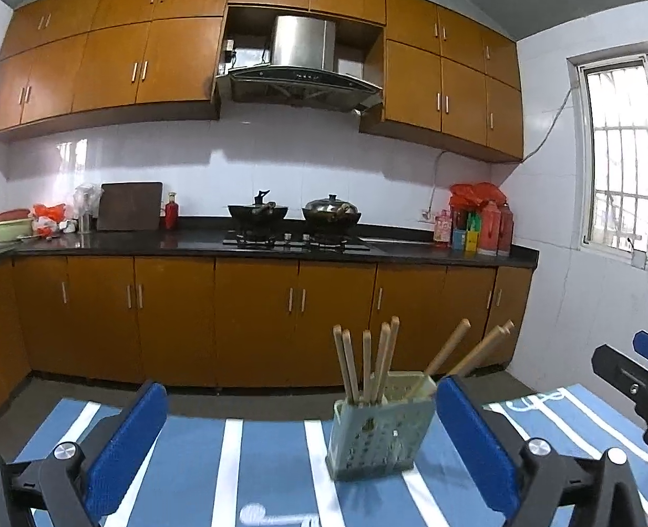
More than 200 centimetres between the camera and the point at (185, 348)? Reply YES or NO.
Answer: NO
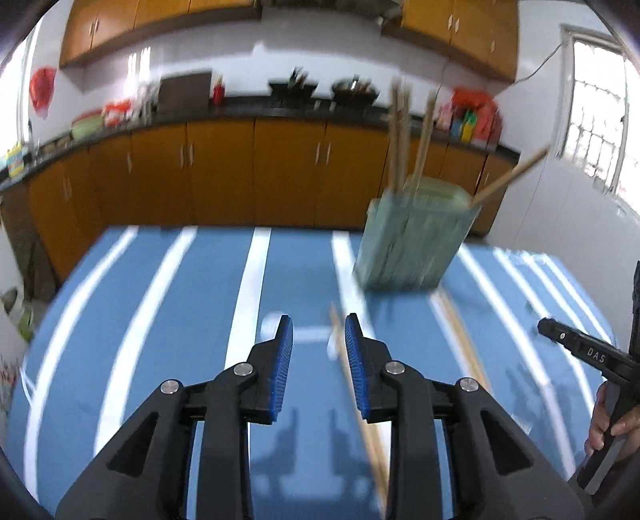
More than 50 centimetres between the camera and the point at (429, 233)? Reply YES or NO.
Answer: NO
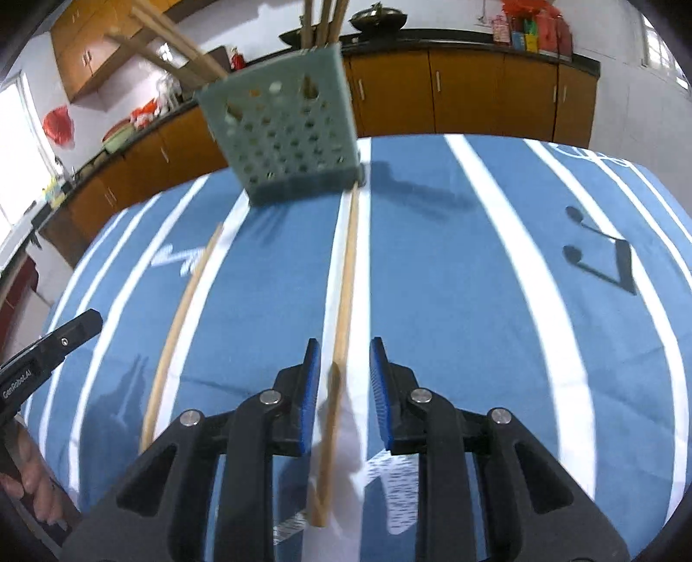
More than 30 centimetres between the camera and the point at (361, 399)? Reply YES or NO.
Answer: NO
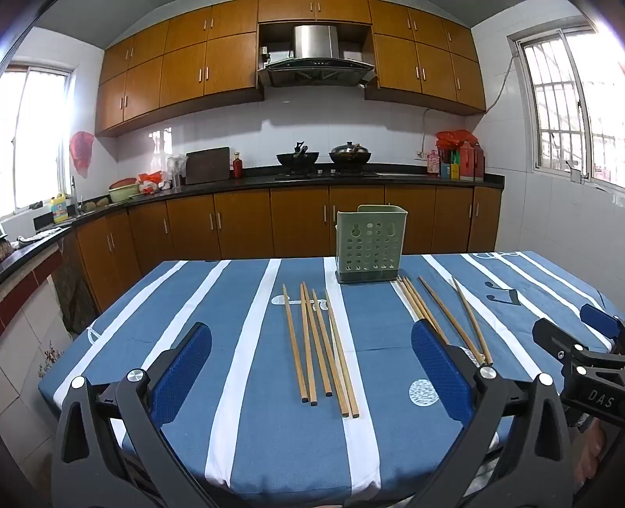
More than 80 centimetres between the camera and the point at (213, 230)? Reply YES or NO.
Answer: YES
